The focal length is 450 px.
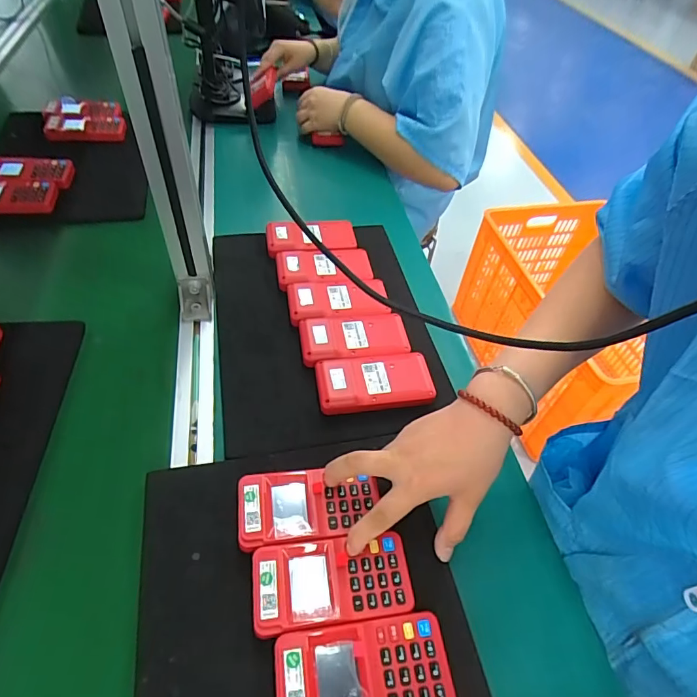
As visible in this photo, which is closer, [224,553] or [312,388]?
[224,553]

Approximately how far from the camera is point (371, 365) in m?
0.489

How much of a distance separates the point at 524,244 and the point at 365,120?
855 millimetres

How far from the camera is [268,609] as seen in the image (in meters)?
0.334

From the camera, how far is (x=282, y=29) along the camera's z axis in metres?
1.229

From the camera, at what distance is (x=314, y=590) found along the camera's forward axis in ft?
1.145

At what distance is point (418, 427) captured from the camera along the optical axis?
1.239 feet

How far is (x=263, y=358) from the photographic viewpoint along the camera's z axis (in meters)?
0.514

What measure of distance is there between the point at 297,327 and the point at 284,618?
297 mm

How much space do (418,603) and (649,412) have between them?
8.79 inches

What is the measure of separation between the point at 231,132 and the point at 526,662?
35.48 inches

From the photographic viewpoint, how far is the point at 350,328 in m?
0.521

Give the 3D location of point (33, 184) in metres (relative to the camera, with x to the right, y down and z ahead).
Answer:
(-0.453, -0.235, 0.650)

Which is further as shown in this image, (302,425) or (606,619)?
(302,425)

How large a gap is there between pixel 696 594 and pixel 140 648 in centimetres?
35.6

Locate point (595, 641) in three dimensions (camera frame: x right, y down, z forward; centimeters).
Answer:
(20.1, 23.8, 36.7)

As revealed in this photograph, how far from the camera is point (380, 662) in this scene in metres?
0.322

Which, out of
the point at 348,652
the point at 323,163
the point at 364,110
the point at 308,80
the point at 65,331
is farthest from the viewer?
the point at 308,80

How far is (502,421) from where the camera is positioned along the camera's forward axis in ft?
1.123

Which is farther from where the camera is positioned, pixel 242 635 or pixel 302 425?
pixel 302 425

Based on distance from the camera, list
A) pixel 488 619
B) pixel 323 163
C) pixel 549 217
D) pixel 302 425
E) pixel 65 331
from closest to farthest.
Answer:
pixel 488 619 < pixel 302 425 < pixel 65 331 < pixel 323 163 < pixel 549 217

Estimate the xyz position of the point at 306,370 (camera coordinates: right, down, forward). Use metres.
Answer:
(-0.047, 0.024, 0.500)

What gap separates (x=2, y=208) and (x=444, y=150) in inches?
25.24
